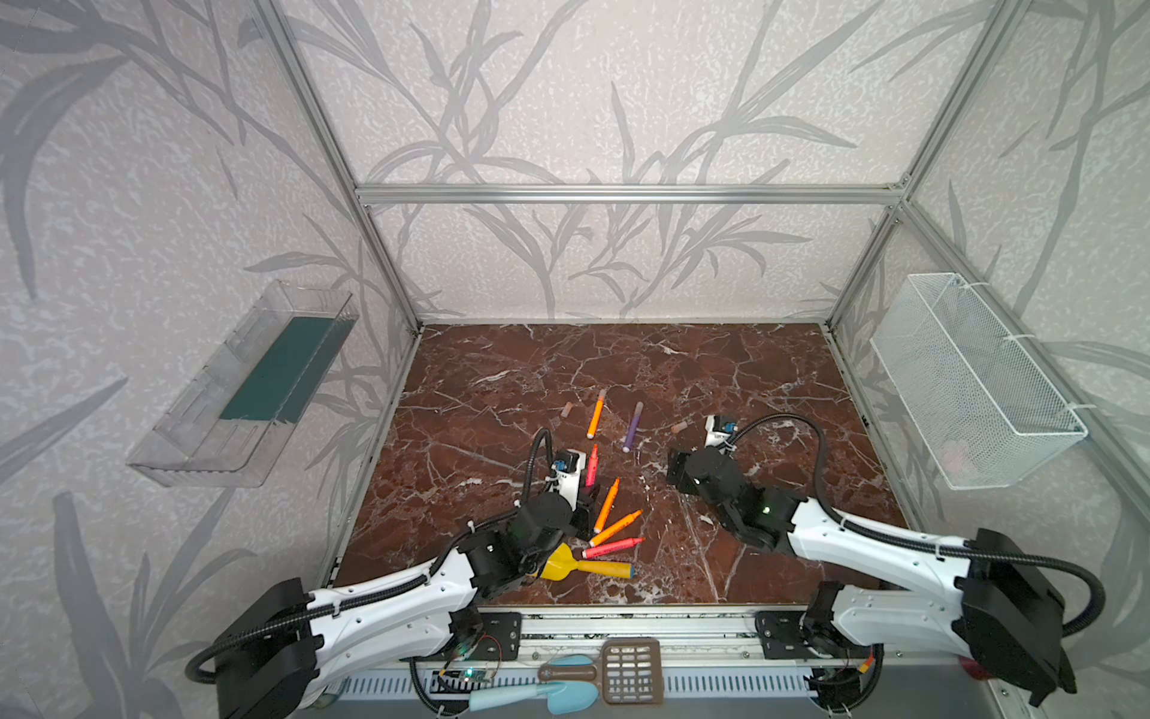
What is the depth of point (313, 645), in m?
0.427
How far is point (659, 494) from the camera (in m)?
0.919
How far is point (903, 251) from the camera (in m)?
1.007
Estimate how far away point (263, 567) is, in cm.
73.6
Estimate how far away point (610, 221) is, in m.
1.052
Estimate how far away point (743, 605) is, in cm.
79.3
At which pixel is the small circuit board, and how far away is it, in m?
(473, 673), 0.718 m
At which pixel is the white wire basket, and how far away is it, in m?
(973, 426), 0.785 m
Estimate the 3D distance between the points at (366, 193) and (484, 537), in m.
0.781
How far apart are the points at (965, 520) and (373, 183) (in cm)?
137.7
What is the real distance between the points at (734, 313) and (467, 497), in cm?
85.7
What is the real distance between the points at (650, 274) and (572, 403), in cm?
40.0
